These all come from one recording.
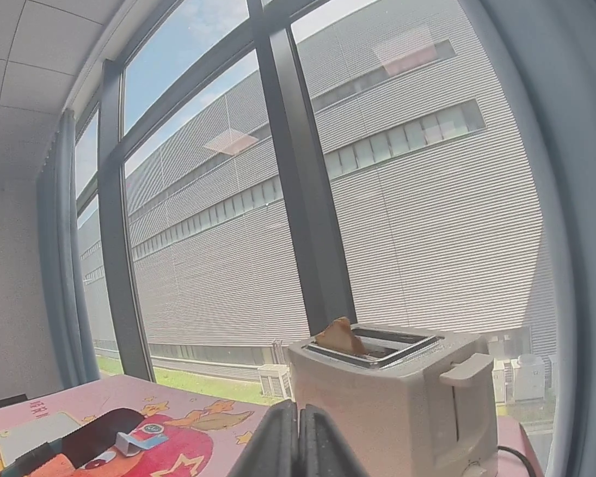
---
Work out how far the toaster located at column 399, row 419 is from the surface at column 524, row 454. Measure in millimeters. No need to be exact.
202
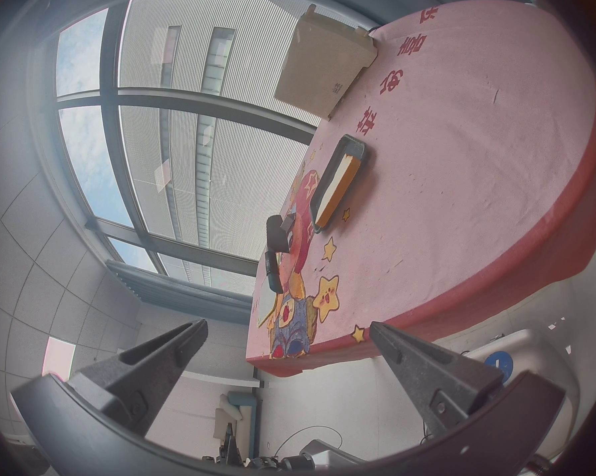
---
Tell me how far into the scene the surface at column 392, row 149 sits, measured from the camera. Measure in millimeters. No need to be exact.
167
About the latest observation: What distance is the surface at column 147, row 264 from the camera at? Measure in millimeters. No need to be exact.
1771
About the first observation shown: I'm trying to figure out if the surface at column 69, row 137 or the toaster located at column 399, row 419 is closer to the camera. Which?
toaster located at column 399, row 419
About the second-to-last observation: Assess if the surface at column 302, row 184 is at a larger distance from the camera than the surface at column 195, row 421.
Yes
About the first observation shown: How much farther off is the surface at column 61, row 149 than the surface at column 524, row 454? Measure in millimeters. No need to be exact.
1744
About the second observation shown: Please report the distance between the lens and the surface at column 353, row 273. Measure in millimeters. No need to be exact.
188
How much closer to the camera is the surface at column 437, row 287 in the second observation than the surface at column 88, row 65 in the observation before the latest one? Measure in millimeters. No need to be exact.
1507
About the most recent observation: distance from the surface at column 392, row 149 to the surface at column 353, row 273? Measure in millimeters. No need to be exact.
145
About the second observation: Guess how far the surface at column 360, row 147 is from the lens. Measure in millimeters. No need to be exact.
210
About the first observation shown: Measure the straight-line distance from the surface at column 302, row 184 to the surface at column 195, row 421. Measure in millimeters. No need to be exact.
602
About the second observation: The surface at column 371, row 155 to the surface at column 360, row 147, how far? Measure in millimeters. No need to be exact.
19
